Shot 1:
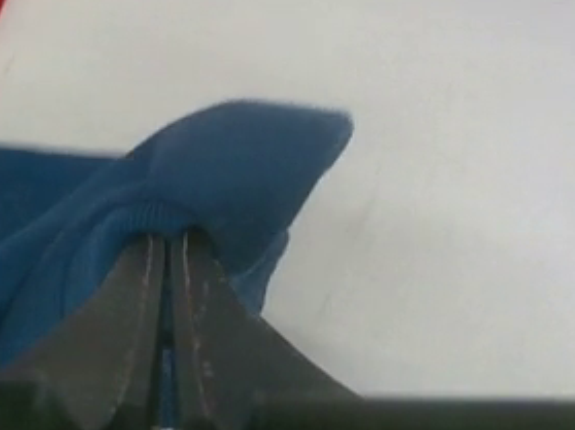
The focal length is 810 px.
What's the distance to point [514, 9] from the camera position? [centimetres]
65.4 centimetres
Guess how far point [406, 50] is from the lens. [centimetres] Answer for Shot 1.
64.1 centimetres
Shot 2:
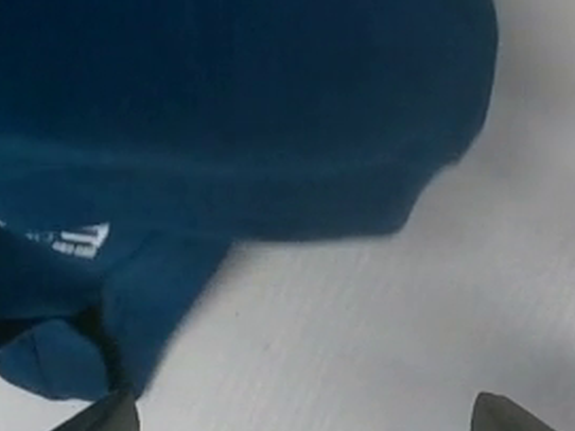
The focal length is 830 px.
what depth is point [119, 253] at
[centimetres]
27.2 centimetres
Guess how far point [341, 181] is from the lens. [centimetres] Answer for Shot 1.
58.0 centimetres
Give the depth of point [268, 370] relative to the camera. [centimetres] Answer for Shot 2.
26.3 centimetres
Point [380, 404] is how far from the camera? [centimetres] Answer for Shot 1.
3.5 centimetres
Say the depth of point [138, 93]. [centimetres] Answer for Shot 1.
63.8 centimetres
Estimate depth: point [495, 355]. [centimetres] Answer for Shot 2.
23.1 centimetres
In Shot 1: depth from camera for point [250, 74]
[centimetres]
63.9 centimetres
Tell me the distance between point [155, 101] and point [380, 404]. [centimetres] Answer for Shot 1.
61.3 centimetres
